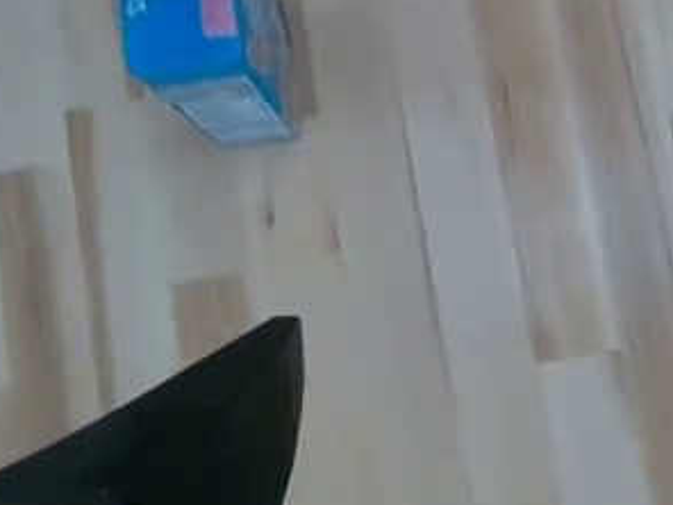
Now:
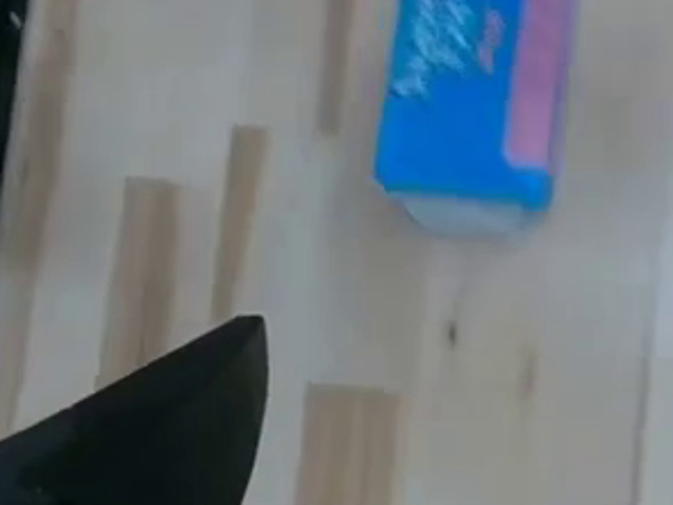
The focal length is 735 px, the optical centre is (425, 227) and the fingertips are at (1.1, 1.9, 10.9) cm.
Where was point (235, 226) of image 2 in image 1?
[85, 188]
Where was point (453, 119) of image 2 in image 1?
[170, 21]
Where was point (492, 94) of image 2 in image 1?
out of view
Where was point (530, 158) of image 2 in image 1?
[226, 30]
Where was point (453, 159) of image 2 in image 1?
[178, 46]
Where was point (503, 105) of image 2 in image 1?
[198, 3]
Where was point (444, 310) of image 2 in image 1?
[257, 203]
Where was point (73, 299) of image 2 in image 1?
out of view
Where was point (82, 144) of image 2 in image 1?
out of view
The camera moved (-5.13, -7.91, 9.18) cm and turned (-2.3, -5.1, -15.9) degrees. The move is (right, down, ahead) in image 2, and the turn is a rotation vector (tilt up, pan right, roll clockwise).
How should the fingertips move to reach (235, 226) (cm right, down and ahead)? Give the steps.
Match in image 1: (85, 188)
Lens distortion: small
Corrected for the turn = (85, 188) rotated by (2.3, 5.1, 15.9) degrees = (186, 80)
Disparity in y = 80 - 226 = -146 px
Pixels from centre = 80 - 227 = -147 px
Depth = (focal length * move down - pixels from centre * move ahead) / disparity = (735 * (-7.91) - (-147) * 9.18) / (-146) = (-5813.85 - (-1349.46)) / (-146) = -4464.39 / (-146) = 30.6 cm
Right of the camera = (x - centre x) * depth / focal length = (235 - 425) * 30.6 / 735 = -7.9 cm
Down from the camera = (y - centre y) * depth / focal length = (226 - 227) * 30.6 / 735 = 0.0 cm
Offset = (right, down, depth) - fingertips = (-7.9, 0.0, 30.6) - (1.1, 1.9, 10.9) = (-9.0, -1.9, 19.7) cm
Between the fingers? no
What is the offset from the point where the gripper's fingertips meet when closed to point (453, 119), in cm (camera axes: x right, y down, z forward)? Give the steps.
Match in image 1: (170, 21)
Lens distortion: small
Corrected for the turn = (170, 21) rotated by (2.3, 5.1, 15.9) degrees = (306, -59)
Disparity in y = -59 - 119 = -178 px
Pixels from centre = -59 - 227 = -286 px
Depth = (focal length * move down - pixels from centre * move ahead) / disparity = (735 * (-7.91) - (-286) * 9.18) / (-178) = (-5813.85 - (-2625.48)) / (-178) = -3188.37 / (-178) = 17.9 cm
Right of the camera = (x - centre x) * depth / focal length = (453 - 425) * 17.9 / 735 = 0.7 cm
Down from the camera = (y - centre y) * depth / focal length = (119 - 227) * 17.9 / 735 = -2.6 cm
Offset = (right, down, depth) - fingertips = (0.7, -2.6, 17.9) - (1.1, 1.9, 10.9) = (-0.4, -4.5, 7.0) cm
Between the fingers? no
